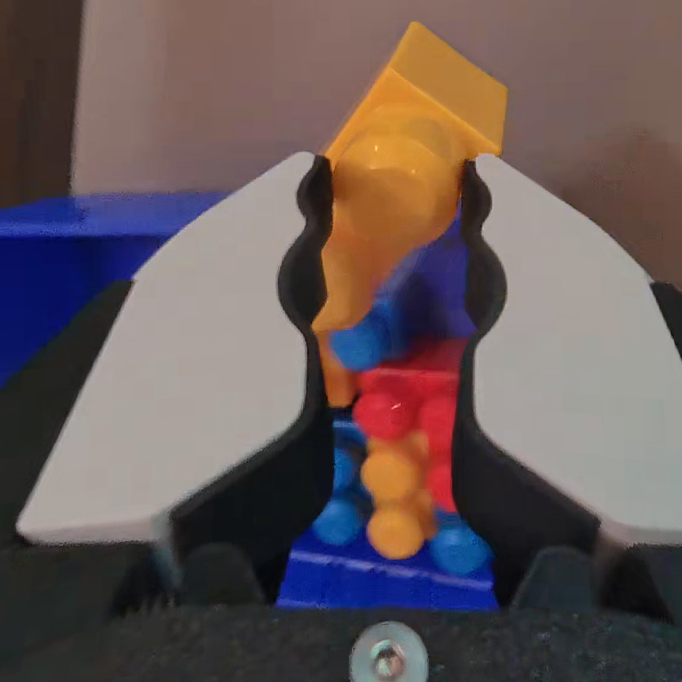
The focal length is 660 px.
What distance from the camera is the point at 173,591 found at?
73mm

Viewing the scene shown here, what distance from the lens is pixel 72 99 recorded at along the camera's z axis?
36.8 centimetres

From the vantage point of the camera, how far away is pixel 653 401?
0.075 m

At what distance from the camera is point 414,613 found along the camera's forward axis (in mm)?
57

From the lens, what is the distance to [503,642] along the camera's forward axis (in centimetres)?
5.5

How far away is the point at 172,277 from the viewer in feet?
0.312

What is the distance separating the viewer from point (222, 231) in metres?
0.103
